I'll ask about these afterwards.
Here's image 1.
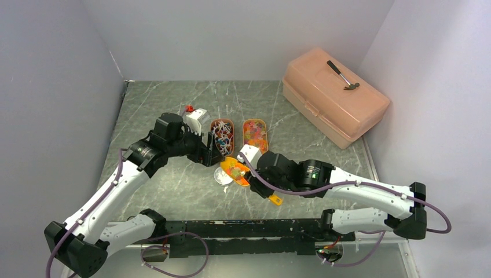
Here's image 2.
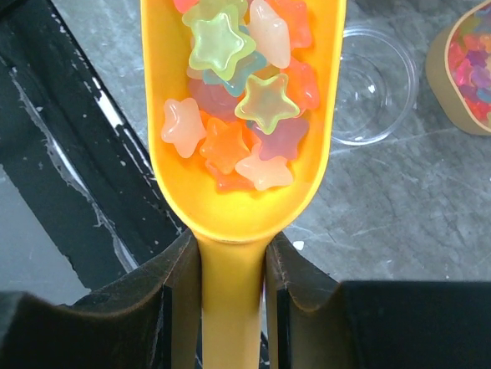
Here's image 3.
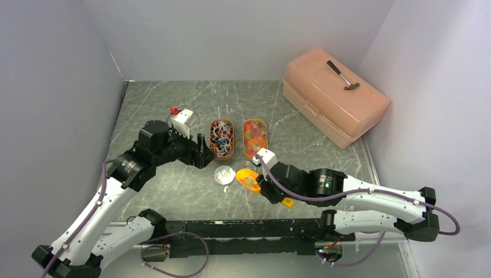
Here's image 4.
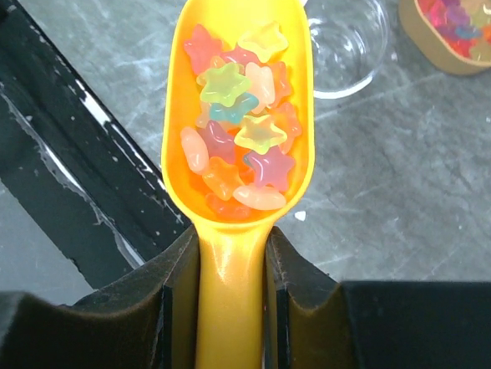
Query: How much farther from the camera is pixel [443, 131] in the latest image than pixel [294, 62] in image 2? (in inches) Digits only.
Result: 7.8
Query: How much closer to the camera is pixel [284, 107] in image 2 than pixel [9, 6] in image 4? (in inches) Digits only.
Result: 8.3
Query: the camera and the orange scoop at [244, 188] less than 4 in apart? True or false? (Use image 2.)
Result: false
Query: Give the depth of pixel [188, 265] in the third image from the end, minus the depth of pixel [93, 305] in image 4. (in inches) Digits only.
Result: 1.4
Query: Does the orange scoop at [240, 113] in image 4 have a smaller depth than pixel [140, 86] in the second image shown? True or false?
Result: true
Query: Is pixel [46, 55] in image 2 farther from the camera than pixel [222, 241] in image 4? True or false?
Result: true
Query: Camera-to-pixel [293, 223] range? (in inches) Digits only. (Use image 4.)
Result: 12.8
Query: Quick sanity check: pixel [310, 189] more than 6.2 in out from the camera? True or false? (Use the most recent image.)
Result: true
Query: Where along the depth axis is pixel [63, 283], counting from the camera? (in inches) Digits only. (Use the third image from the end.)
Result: 13.4
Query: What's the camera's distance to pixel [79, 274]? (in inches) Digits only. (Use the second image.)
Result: 13.3
